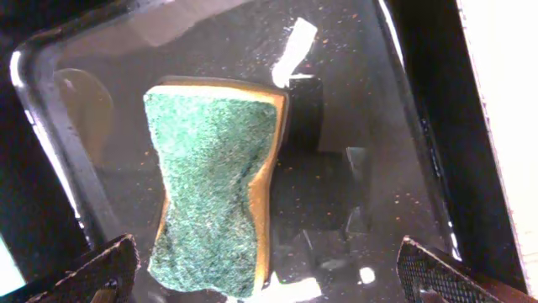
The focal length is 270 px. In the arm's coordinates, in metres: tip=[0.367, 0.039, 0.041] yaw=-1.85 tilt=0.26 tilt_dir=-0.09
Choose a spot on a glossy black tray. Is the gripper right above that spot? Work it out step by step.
Glossy black tray: at (34, 126)
Where the gripper would land: (270, 213)
Gap right in the image: about -0.119 m
Gap up in the image: about 0.039 m
Image right, in the arm's axes = (cos(yaw), sin(yaw)) = (cos(-1.85), sin(-1.85)) = (-0.276, -0.961)
Image up, in the arm's axes = (-sin(yaw), cos(yaw)) = (0.961, -0.276)
Move = gap right * image right + gap up * image up = -0.119 * (-0.276, -0.961) + 0.039 * (0.961, -0.276) = (0.070, 0.104) m
Target = tip + move = (0.367, 0.039) + (0.070, 0.104) = (0.437, 0.143) m
Length of the move = sqrt(0.070^2 + 0.104^2) = 0.125 m
Lined up (within 0.02 m)? 0.125 >= 0.02, so no
